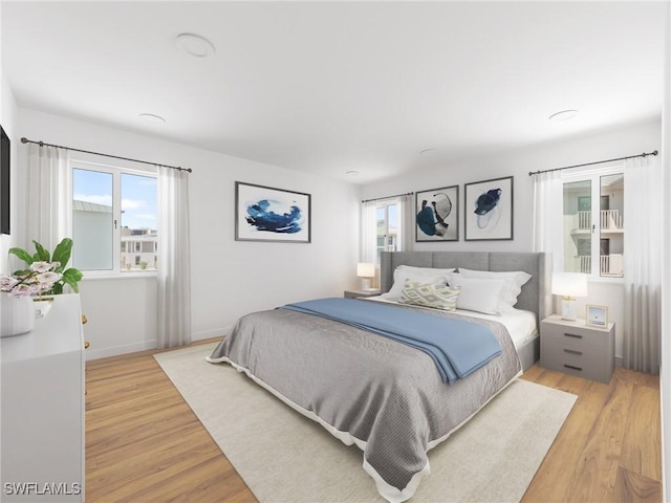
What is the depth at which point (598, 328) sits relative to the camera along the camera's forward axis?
288 cm

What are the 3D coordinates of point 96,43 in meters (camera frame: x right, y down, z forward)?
(-1.49, -1.30, 1.93)

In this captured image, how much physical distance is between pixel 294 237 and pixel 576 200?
3694 mm

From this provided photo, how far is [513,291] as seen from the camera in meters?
3.49

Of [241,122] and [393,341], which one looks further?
[241,122]

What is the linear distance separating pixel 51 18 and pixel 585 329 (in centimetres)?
461

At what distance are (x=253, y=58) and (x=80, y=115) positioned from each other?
7.06ft

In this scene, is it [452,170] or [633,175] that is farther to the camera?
[452,170]

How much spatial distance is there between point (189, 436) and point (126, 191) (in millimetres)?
2875

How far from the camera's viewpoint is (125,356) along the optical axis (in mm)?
3375

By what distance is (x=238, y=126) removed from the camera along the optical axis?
10.5 feet

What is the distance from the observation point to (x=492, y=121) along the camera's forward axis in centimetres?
300

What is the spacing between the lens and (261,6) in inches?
64.1

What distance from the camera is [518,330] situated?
9.68 ft

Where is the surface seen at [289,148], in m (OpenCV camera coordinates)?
(-0.57, -1.29, 3.84)

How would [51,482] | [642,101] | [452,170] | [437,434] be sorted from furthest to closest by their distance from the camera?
[452,170] > [642,101] > [437,434] > [51,482]

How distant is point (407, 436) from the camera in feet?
5.17

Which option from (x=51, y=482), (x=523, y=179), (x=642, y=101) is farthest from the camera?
(x=523, y=179)

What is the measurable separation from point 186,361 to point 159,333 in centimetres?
62

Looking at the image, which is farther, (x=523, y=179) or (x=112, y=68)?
(x=523, y=179)

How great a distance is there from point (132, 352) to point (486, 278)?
4.18 meters

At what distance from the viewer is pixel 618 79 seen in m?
2.23

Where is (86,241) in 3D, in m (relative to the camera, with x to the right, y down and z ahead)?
(-2.69, -0.11, 3.32)
